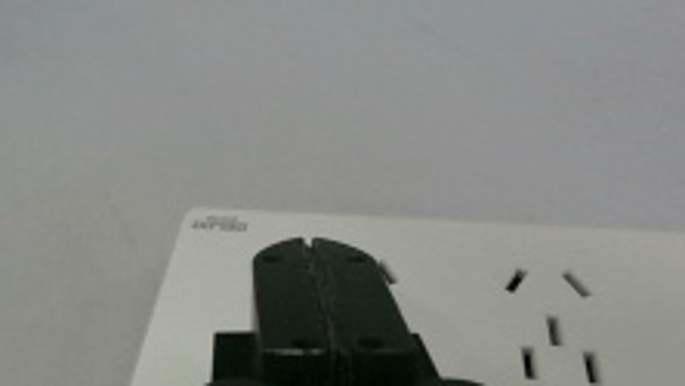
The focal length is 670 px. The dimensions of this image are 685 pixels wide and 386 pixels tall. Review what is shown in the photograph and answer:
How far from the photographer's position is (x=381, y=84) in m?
0.268

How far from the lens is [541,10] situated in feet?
1.016

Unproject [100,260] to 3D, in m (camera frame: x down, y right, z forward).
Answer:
(0.021, -0.075, 0.197)

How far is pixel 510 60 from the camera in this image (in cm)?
28.0

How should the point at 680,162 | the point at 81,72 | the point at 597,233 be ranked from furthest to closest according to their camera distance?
the point at 81,72 → the point at 680,162 → the point at 597,233

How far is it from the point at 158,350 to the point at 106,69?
0.167 meters

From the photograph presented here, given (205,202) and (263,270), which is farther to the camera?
(205,202)

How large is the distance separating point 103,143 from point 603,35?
0.204 metres

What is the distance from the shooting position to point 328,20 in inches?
12.01

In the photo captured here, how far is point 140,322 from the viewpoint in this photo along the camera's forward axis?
0.181 meters

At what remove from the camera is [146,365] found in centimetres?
14.3

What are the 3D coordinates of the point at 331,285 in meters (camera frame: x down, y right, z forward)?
(0.013, -0.002, 0.096)

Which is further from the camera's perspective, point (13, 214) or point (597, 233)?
point (13, 214)

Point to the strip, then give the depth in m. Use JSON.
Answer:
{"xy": [677, 344], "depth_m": 0.152}

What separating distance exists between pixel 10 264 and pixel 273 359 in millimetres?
150

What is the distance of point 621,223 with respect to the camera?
8.40 inches

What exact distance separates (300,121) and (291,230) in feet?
0.271

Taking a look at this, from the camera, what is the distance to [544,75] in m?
0.272
